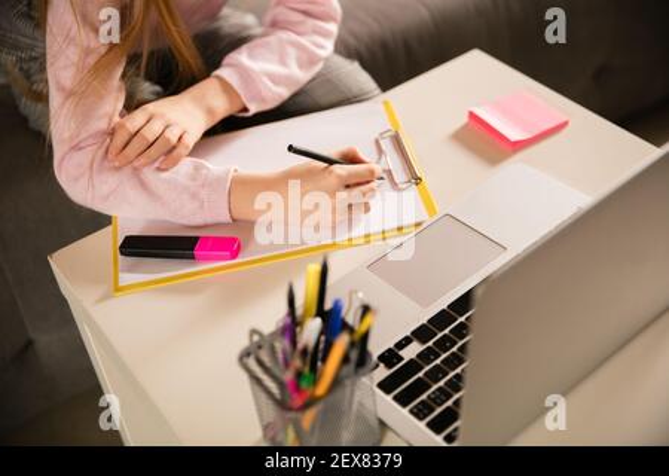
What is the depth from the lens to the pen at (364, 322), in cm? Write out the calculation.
Edge pixels: (370, 305), (356, 340)
Physical size parallel to the image plane ≈ 2.6 cm
Apparent size = √((370 - 356)² + (340 - 305)²) = 38 px
Focal length ≈ 710 px
Distance from the camera = focal length × physical size / apparent size = 710 × 2.6 / 38 = 48.6 cm
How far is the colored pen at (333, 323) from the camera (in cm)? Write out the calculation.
Edge pixels: (339, 298), (325, 356)
Physical size parallel to the image plane ≈ 4.3 cm
Apparent size = √((339 - 325)² + (356 - 298)²) = 60 px
Distance from the camera = focal length × physical size / apparent size = 710 × 4.3 / 60 = 50.9 cm
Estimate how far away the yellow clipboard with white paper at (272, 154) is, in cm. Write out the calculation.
Edge pixels: (111, 240), (420, 172)
Physical size parallel to the image plane ≈ 34.4 cm
Apparent size = √((420 - 111)² + (240 - 172)²) = 316 px
Distance from the camera = focal length × physical size / apparent size = 710 × 34.4 / 316 = 77.3 cm
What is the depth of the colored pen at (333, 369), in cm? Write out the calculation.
Edge pixels: (347, 331), (317, 398)
Physical size parallel to the image plane ≈ 4.9 cm
Apparent size = √((347 - 317)² + (398 - 331)²) = 73 px
Distance from the camera = focal length × physical size / apparent size = 710 × 4.9 / 73 = 47.7 cm
